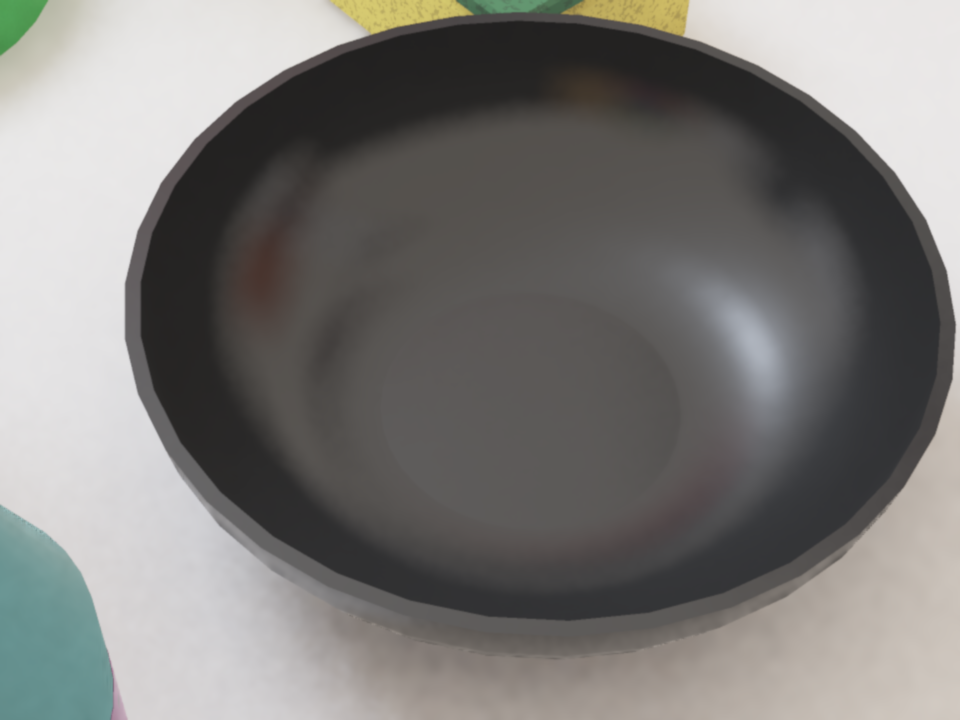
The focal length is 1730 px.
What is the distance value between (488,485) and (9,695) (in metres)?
0.160

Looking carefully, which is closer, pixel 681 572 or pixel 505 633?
pixel 505 633

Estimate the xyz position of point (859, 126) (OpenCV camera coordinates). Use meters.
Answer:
(0.095, -0.058, 0.430)

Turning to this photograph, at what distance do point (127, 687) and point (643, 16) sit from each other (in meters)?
0.209

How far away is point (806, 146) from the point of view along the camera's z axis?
0.373 m

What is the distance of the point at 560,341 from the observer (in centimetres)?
37.8

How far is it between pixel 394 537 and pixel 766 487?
0.248 ft

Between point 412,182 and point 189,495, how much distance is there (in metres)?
0.090

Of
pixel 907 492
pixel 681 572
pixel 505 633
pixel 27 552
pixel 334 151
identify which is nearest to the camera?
pixel 27 552

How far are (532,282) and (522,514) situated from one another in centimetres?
6.3

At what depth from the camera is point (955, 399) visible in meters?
0.375

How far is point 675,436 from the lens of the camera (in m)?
0.362

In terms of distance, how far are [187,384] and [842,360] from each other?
13.4 cm

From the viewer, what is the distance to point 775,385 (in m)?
0.365

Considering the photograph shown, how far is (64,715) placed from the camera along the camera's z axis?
212mm

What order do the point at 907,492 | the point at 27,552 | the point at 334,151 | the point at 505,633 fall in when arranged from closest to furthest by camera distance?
the point at 27,552 < the point at 505,633 < the point at 907,492 < the point at 334,151

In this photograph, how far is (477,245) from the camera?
1.291 feet

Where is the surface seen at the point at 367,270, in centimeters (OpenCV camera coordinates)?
(-2.5, -2.0, 38.5)

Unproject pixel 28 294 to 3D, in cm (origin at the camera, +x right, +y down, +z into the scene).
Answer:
(-10.2, -1.5, 38.9)

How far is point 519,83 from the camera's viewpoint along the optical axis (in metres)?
0.393

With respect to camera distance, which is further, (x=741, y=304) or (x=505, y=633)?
(x=741, y=304)

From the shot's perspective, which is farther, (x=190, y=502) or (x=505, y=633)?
(x=190, y=502)

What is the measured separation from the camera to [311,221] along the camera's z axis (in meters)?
0.381
